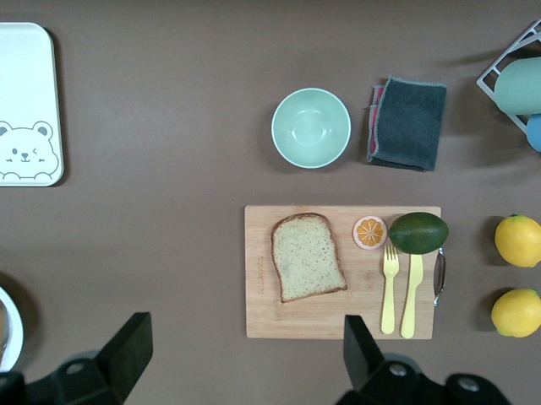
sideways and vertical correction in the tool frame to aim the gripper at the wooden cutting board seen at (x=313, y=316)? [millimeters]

right: 86 mm and down: 188 mm

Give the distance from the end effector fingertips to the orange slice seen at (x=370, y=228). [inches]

approximately 16.7 in

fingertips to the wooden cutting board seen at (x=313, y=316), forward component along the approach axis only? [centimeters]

approximately 39.5 cm

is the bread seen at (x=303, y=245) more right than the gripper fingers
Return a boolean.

true

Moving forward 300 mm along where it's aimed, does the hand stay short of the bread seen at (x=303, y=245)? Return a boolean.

true

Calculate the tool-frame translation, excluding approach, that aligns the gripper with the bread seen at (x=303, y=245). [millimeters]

right: 67 mm and down: 57 mm

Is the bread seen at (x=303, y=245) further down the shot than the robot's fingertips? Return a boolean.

false

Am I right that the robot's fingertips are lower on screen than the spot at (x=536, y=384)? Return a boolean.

false

